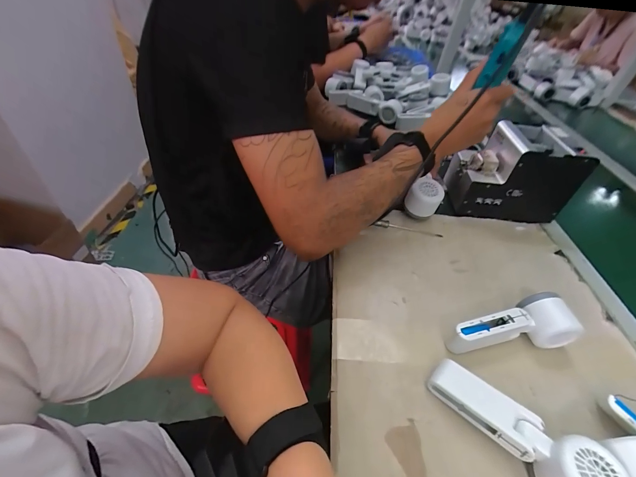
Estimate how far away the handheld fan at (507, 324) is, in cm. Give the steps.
Endpoints: (447, 340), (583, 332)
True span ≈ 16.6 cm
Apparent span = √((583 − 447)² + (340 − 332)²) = 136 px
Focal length ≈ 300 px
Depth = focal length × true span / apparent span = 300 × 16.6 / 136 = 36.6 cm
